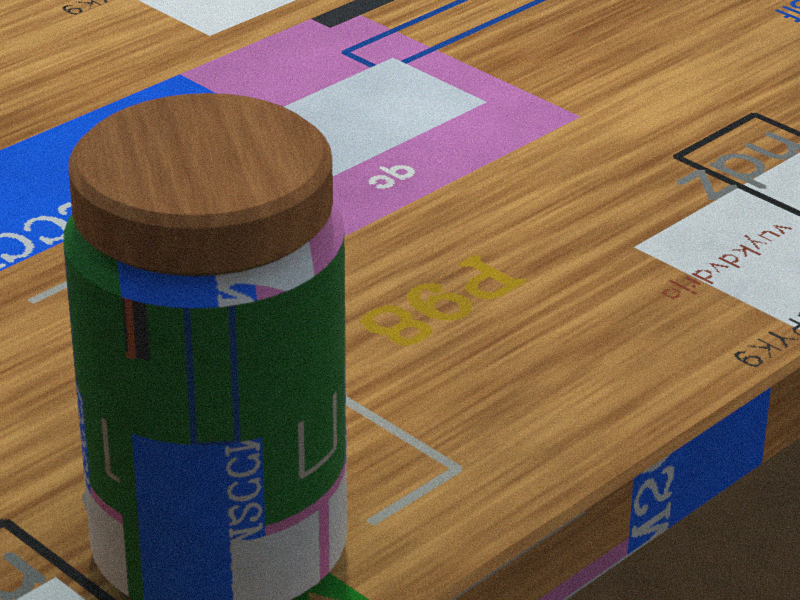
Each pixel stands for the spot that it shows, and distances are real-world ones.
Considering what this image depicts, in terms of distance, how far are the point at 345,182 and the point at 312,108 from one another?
4.9 centimetres

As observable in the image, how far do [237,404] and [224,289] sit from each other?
0.093 ft

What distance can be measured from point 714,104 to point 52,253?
0.224m

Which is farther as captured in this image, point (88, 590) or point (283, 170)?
point (88, 590)

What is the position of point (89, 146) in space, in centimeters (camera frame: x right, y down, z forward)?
(-6.7, -3.3, 48.4)

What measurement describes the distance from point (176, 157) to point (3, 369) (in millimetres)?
148

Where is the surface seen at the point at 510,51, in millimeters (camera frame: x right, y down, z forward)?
(38, -84, 764)

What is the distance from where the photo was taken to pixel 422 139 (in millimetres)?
713

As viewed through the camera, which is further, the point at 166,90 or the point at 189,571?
the point at 166,90

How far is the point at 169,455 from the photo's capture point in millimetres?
490

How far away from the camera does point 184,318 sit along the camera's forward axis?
1.539 feet

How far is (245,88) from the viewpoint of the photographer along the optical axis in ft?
2.430

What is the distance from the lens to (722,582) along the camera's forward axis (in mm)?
1537

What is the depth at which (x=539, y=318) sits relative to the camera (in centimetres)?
62.8

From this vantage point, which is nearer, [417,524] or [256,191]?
[256,191]

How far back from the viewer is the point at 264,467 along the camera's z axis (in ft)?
1.623

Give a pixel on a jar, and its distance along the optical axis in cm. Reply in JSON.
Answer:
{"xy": [209, 348], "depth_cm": 47.3}

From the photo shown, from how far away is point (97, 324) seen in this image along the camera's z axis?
1.577 feet
